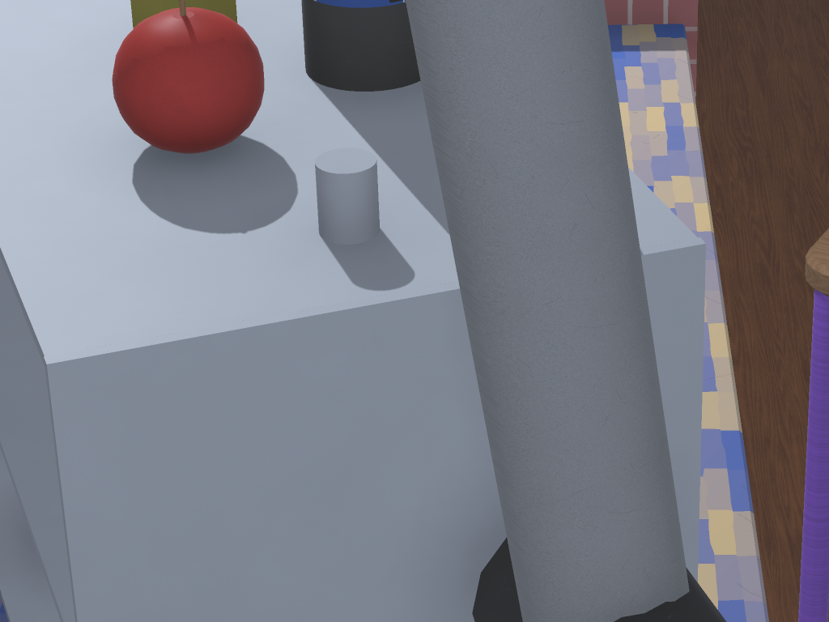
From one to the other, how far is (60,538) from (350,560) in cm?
14.9

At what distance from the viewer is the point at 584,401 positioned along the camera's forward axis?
0.854 metres

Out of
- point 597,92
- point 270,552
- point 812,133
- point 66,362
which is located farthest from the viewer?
point 812,133

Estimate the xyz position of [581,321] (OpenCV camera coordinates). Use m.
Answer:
(0.057, 0.004, 0.838)

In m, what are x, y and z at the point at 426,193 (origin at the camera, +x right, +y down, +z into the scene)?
(0.005, -0.048, 1.010)

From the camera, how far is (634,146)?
1748mm

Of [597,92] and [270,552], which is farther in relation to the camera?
[270,552]

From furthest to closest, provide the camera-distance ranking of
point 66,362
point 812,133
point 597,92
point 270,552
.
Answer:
point 812,133
point 270,552
point 66,362
point 597,92

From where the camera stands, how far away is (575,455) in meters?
0.864

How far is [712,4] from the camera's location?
13.135 ft

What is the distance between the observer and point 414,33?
80.7 cm

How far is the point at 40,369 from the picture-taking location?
1.186 meters

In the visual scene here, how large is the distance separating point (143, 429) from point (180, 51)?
0.180 meters

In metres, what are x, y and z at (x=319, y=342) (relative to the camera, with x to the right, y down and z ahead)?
(-0.036, 0.012, 0.925)

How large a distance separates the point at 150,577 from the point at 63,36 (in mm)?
333

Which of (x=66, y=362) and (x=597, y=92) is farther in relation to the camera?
(x=66, y=362)

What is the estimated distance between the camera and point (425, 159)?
103.9cm

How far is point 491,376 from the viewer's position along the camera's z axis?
0.863 meters

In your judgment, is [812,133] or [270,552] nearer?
[270,552]

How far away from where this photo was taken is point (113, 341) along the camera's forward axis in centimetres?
90.8

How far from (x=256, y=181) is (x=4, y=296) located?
0.273 meters

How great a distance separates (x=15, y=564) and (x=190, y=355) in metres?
0.422

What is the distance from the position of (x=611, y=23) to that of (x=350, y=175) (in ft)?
3.368
